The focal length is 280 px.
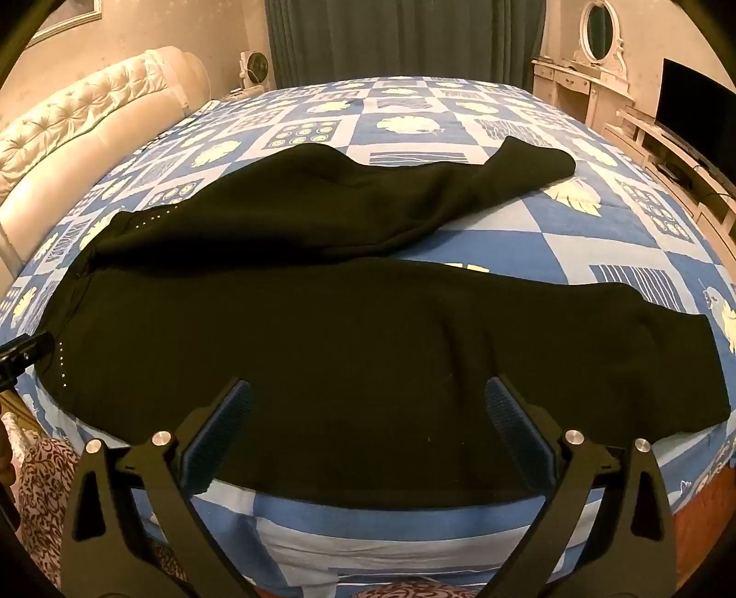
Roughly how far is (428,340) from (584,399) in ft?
0.40

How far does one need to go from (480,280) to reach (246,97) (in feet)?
6.71

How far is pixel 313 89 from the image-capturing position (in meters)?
1.03

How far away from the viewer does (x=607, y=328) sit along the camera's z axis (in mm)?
172

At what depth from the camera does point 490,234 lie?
0.845 ft

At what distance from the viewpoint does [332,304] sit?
208 mm

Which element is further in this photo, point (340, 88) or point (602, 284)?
point (340, 88)

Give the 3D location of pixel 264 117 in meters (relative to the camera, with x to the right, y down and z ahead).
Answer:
(-0.323, -0.563, 0.711)

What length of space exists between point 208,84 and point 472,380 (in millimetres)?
2166

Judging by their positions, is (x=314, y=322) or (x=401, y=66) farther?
(x=401, y=66)

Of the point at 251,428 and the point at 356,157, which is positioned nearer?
the point at 251,428

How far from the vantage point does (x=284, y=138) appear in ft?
1.70

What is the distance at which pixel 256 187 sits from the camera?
10.54 inches

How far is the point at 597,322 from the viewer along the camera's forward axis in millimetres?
178

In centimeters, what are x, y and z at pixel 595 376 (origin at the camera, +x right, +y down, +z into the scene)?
(16.3, 5.7, 14.9)

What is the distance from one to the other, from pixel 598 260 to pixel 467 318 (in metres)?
0.18

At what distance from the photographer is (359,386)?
0.17 metres
